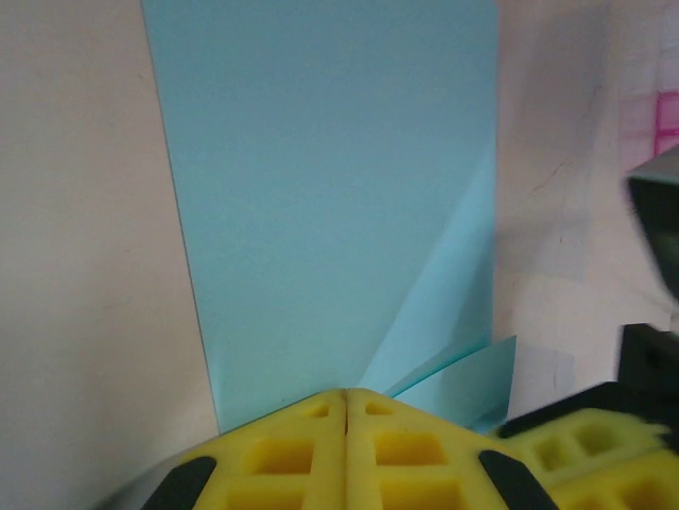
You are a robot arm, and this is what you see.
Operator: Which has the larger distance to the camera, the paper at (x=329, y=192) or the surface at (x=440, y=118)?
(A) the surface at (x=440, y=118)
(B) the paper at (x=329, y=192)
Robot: A
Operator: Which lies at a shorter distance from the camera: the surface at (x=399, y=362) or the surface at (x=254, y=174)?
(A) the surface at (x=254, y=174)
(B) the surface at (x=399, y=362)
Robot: A
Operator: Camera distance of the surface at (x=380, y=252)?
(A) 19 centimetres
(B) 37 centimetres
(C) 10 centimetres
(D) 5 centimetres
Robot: C
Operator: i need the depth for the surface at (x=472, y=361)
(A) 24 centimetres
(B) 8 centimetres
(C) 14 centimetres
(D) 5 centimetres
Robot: C
